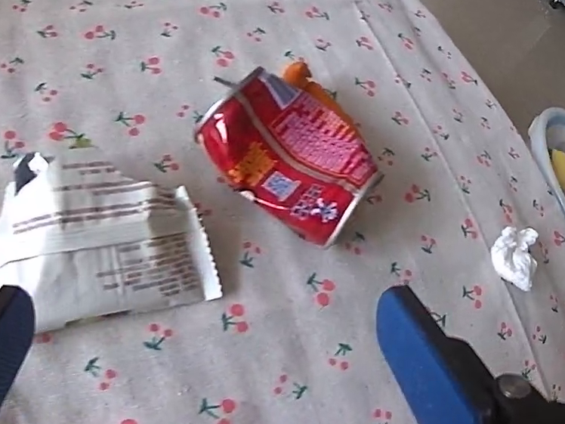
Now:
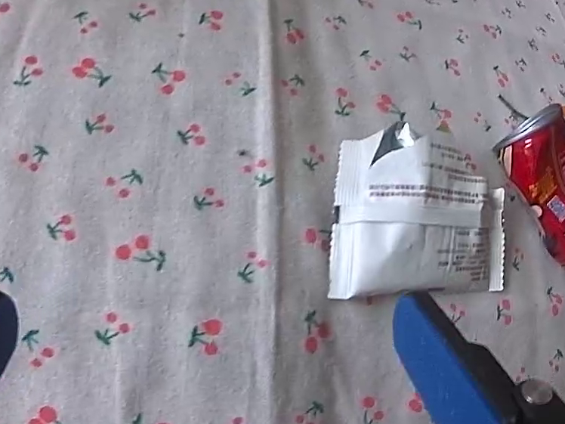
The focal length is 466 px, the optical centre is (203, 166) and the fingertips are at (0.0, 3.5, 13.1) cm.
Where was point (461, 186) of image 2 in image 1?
[116, 199]
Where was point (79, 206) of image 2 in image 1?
out of view
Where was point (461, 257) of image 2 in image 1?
[135, 274]
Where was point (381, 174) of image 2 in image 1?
[20, 210]
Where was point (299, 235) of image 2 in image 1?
out of view
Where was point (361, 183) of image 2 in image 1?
[8, 223]
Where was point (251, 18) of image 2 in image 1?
out of view
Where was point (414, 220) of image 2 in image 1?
[55, 249]
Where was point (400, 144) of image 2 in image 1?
[34, 175]
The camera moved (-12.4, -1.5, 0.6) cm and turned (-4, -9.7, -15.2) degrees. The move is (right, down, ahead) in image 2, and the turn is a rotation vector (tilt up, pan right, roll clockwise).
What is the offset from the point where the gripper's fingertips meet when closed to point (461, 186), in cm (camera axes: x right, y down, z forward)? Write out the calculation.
Match in image 1: (116, 199)
Lens distortion: too large to triangulate
Depth by eye ~ 19.2 cm
Right of the camera ~ 11.9 cm
Down from the camera ~ 0.9 cm
From the fingertips = (right, down, depth) - fingertips = (11.9, 0.9, 19.2) - (0.0, 3.5, 13.1) = (11.9, -2.6, 6.1) cm
If I closed now, would that point be between the fingertips? no
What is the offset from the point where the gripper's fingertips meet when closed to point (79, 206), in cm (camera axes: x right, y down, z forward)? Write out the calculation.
Match in image 1: out of view, so can't triangulate
Depth by eye ~ 18.1 cm
Right of the camera = (x - centre x) * depth / focal length = (79 - 203) * 18.1 / 466 = -4.8 cm
Down from the camera = (y - centre y) * depth / focal length = (206 - 166) * 18.1 / 466 = 1.6 cm
From the fingertips = (right, down, depth) - fingertips = (-4.8, 1.6, 18.1) - (0.0, 3.5, 13.1) = (-4.8, -1.9, 5.0) cm
If I closed now, would that point be between the fingertips? no
